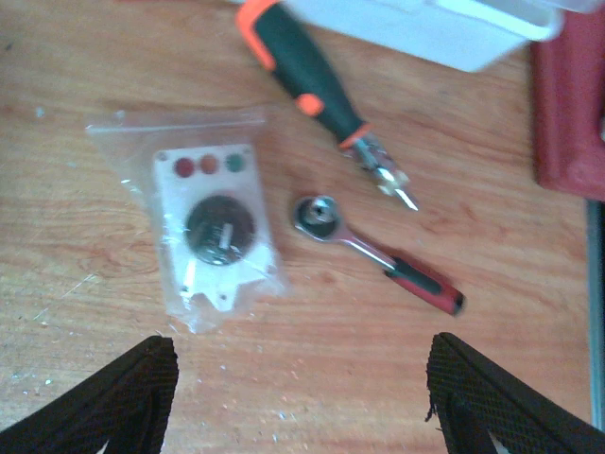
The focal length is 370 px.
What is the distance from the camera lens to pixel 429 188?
30.3 centimetres

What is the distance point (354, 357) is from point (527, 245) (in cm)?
19.3

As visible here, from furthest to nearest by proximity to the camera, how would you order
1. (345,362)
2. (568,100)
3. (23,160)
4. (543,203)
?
(543,203)
(568,100)
(345,362)
(23,160)

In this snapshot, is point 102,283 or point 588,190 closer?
point 102,283

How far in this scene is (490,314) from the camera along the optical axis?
0.304m

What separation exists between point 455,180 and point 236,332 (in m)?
0.217

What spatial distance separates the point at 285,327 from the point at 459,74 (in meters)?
0.270

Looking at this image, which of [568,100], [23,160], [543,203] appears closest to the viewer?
[23,160]

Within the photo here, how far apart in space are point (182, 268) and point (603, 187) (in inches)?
14.13

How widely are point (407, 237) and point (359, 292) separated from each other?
0.198 ft

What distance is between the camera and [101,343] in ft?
0.707

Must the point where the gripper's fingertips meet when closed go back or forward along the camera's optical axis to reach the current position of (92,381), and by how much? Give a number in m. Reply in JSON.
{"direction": "back", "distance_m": 0.028}

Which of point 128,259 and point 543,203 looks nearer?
point 128,259

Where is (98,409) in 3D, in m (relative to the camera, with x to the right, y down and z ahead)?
(-0.034, 0.031, 0.062)

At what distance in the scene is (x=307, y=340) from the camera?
25.3 cm

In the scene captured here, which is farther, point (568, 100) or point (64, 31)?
point (568, 100)

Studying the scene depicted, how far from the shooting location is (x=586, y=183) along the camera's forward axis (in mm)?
316

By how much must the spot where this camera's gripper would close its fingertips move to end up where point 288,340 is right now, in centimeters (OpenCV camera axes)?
(-0.8, 4.6, 15.4)

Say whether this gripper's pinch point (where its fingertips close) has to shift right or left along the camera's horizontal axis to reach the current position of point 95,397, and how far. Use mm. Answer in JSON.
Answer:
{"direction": "left", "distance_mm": 36}

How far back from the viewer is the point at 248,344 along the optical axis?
0.241 m

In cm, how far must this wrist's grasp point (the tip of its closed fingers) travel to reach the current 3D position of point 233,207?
11.2

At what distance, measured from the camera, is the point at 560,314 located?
32.7cm

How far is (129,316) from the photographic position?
22.2cm

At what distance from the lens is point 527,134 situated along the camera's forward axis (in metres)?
0.345

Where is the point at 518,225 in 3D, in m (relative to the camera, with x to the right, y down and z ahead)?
(0.196, 0.000, 0.326)

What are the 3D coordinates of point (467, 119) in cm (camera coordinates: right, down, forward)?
(15.0, -9.4, 32.5)

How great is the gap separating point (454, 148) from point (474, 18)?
0.329ft
